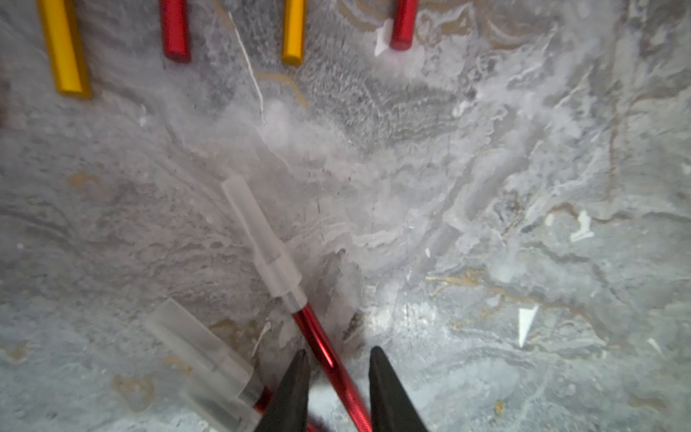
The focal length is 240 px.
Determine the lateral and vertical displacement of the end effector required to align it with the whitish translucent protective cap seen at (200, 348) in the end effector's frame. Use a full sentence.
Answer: To center the whitish translucent protective cap seen at (200, 348) on the tool axis, the gripper moves 52 millimetres left and 8 millimetres up.
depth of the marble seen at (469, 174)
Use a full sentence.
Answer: The z-distance from the camera to the marble seen at (469, 174) is 100 millimetres.
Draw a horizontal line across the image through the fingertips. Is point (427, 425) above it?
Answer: No.
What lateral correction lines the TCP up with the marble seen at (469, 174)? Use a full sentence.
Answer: To be in line with the marble seen at (469, 174), the fingertips should slide 53 millimetres right.
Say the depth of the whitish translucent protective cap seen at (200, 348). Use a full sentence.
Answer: Relative to the camera, the whitish translucent protective cap seen at (200, 348) sits at a depth of 90 millimetres.
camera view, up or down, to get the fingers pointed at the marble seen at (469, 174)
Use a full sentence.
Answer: Per the wrist feed, pointing the jaws at the marble seen at (469, 174) needs a move up.
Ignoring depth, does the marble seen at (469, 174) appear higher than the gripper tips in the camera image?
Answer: Yes.
